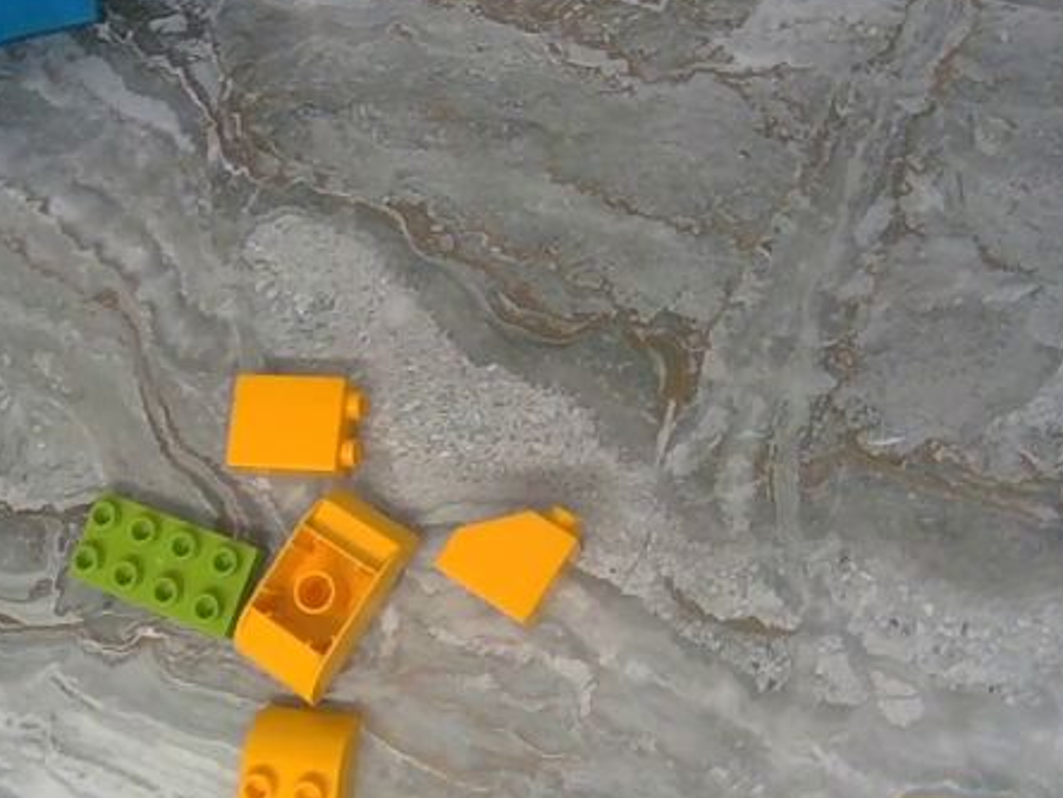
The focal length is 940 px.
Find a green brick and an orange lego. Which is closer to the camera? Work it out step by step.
Green brick: at (151, 560), depth ≈ 31.4 cm
Orange lego: at (299, 751), depth ≈ 28.3 cm
Compare the depths: 28.3 < 31.4
Closer to the camera: orange lego
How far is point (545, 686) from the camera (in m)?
0.288
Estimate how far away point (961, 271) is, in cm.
28.2
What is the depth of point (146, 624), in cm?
32.1
